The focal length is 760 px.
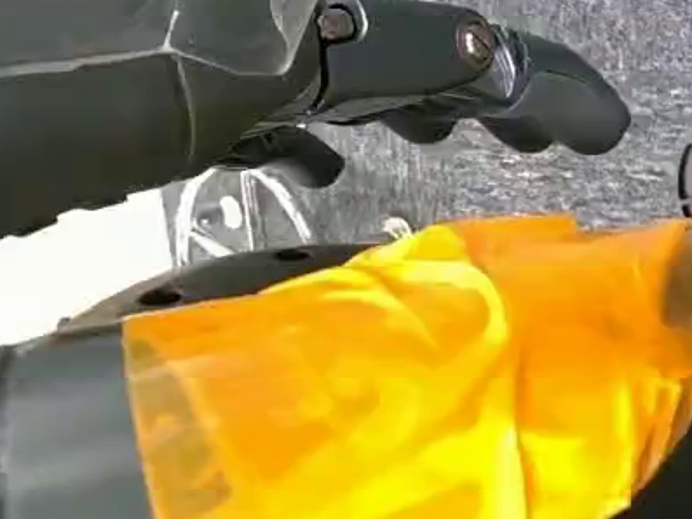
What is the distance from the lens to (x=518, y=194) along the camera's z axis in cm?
71.6

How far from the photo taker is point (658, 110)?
0.586 meters

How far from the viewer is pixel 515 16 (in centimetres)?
66.9

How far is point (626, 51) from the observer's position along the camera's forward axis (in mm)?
596

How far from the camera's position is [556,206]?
2.239 feet

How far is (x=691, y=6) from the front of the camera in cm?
54.8

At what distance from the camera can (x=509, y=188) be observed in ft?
2.369

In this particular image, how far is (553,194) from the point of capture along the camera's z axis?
0.683 m

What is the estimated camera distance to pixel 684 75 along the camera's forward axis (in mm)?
563
